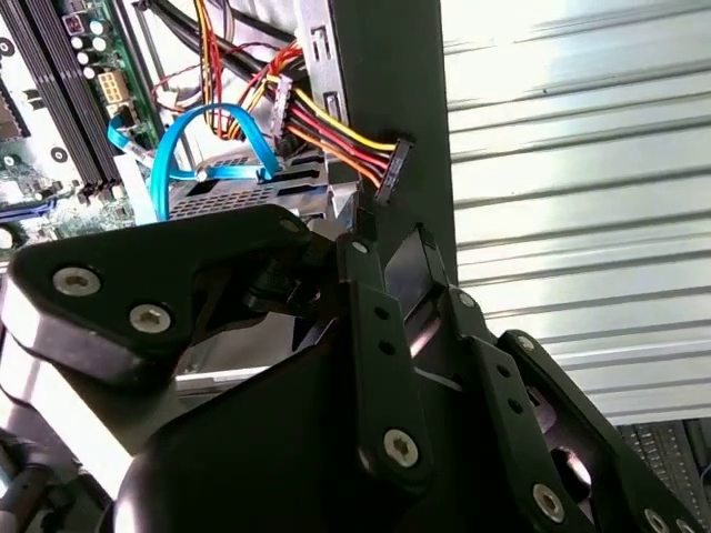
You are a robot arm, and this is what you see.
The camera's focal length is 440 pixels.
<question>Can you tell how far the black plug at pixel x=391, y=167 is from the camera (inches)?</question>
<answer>6.1 inches</answer>
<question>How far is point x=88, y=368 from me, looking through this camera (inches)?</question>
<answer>2.6 inches</answer>
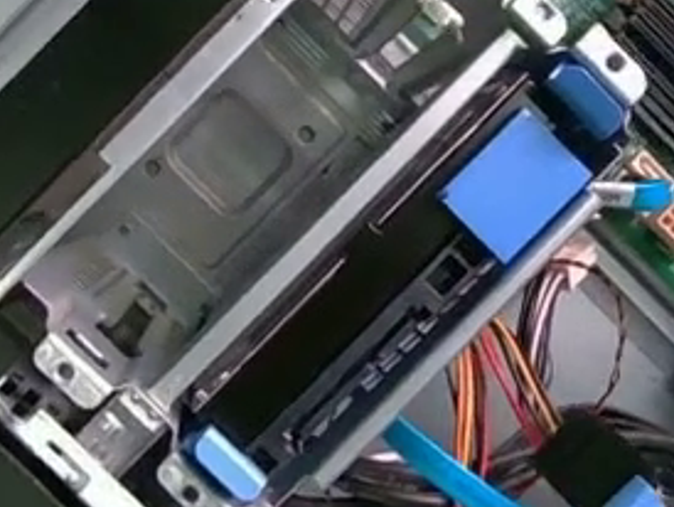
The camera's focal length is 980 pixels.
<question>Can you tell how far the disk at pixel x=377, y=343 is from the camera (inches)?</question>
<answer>8.2 inches</answer>
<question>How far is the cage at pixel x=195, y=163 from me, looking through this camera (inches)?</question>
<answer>13.8 inches</answer>
